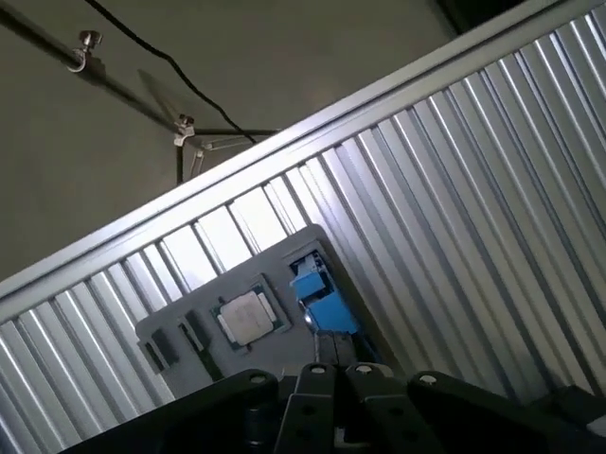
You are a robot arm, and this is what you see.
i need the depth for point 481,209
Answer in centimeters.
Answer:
roughly 37 centimeters
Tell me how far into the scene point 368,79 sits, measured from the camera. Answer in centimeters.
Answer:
roughly 115 centimeters
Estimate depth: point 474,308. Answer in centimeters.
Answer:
roughly 37 centimeters
